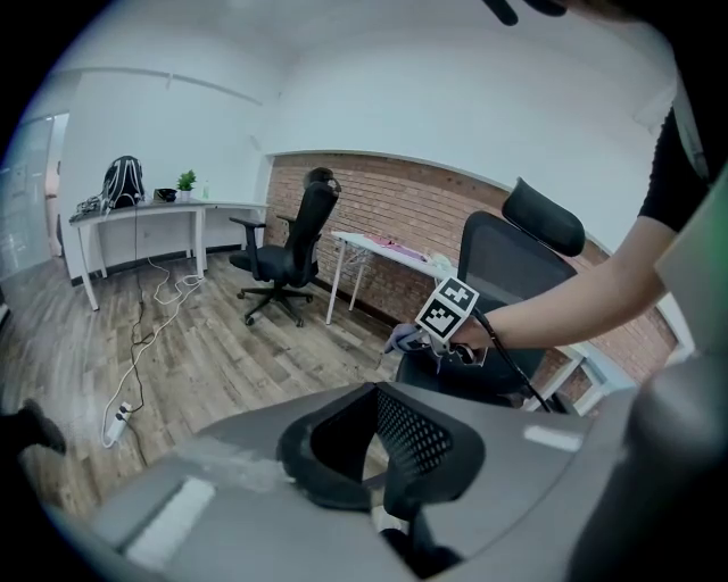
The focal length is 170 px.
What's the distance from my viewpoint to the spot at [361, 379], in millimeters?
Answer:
1013 mm
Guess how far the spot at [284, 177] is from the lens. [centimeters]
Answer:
172.9 cm
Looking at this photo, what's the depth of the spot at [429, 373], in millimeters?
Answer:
335 mm
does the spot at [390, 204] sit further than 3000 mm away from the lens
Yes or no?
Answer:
No
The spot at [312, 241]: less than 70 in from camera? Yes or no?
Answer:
Yes
